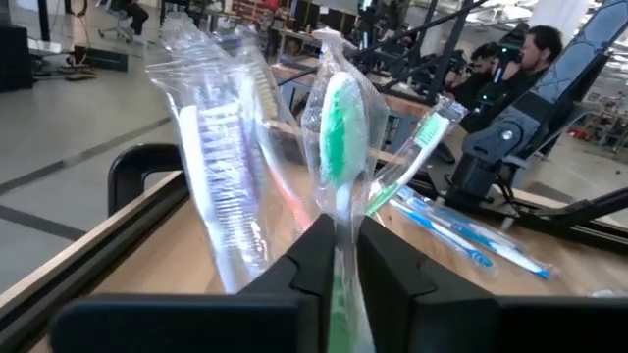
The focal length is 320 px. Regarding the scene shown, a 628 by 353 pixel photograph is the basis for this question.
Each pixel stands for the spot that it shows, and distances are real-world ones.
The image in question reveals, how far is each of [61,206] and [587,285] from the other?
1985 mm

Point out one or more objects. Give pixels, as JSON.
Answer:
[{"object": "wrapped green toothbrush", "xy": [338, 127]}]

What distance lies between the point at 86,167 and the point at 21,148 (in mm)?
382

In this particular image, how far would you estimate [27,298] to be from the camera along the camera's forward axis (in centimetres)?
18.5

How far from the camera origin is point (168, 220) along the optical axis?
0.30 metres

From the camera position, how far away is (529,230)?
485 mm

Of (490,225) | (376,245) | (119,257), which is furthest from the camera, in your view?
(490,225)

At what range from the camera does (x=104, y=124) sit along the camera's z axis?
7.880 ft

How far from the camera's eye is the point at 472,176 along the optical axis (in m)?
0.47

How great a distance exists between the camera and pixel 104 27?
12.763 ft

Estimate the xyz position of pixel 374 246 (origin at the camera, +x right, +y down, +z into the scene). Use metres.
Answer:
(0.015, 0.017, 0.081)

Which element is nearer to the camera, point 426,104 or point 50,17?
point 426,104

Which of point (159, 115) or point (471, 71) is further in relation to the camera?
point (159, 115)

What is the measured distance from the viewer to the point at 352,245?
10.0cm

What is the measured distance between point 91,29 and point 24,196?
3051mm

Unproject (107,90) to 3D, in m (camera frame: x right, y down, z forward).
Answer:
(-1.989, -0.848, 2.998)

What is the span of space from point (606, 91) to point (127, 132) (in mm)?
5375

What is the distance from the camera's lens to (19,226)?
1380 millimetres
